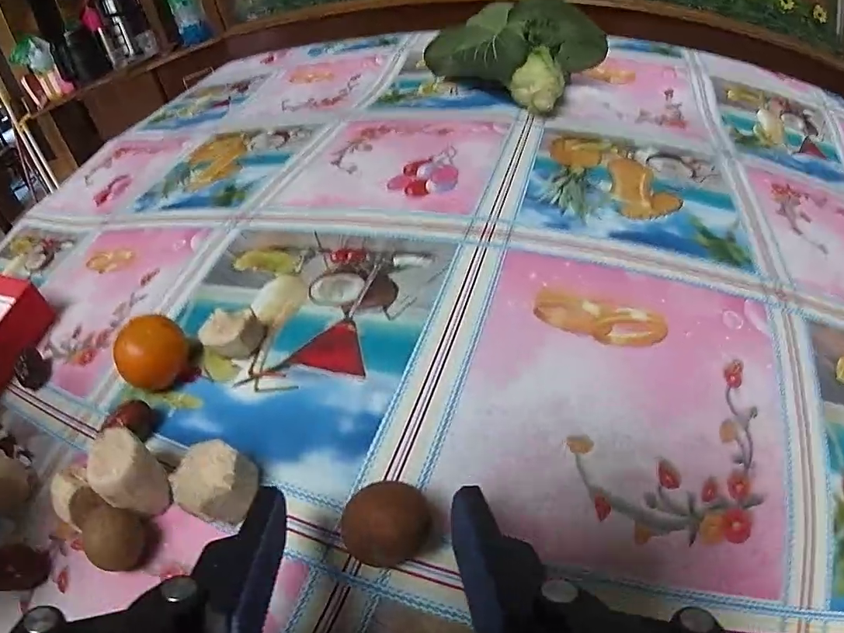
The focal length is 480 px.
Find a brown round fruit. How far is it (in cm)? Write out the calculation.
Location: (387, 522)
Edge pixels: (343, 545), (431, 502)
Apparent span = sqrt((431 - 343)^2 + (545 - 502)^2) = 98 px
Physical span: about 2.7 cm
Depth = focal length * physical span / apparent span = 480 * 2.7 / 98 = 13.2 cm
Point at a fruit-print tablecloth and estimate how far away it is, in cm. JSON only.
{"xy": [644, 412], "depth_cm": 13.9}
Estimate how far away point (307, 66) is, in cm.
43.8
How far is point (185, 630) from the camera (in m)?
0.068
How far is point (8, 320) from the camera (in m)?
0.218
